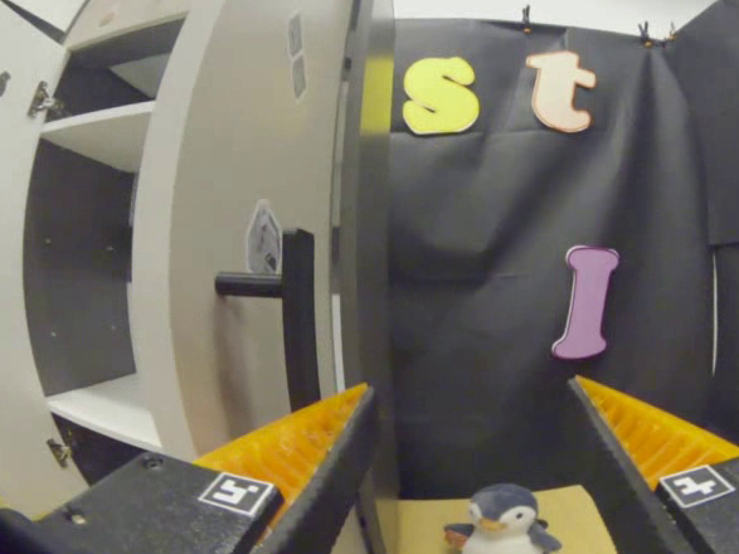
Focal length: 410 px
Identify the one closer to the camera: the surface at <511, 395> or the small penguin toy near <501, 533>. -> the small penguin toy near <501, 533>
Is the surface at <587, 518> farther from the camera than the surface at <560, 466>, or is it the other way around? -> the surface at <560, 466>
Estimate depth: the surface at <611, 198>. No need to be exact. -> ~30 inches
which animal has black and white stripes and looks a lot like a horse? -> that's a zebra.
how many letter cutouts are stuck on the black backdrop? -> there are three letter cutouts on the backdrop.
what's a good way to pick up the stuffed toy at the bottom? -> squeeze gently around its body
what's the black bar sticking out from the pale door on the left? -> it's a door handle.
